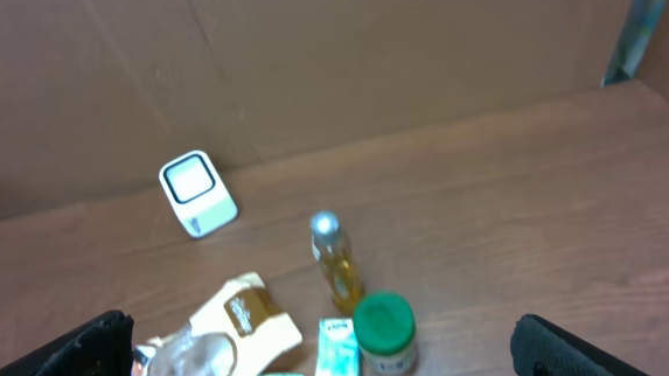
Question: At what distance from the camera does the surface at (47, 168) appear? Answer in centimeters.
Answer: around 72.4 centimeters

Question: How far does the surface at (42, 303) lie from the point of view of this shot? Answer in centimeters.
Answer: around 62.1 centimeters

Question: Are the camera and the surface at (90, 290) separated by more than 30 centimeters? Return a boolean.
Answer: true

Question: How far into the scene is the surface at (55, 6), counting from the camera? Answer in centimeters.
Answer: around 52.6 centimeters

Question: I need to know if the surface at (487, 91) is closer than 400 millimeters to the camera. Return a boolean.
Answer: false

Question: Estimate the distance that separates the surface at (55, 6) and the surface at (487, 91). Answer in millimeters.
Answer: around 690 millimeters

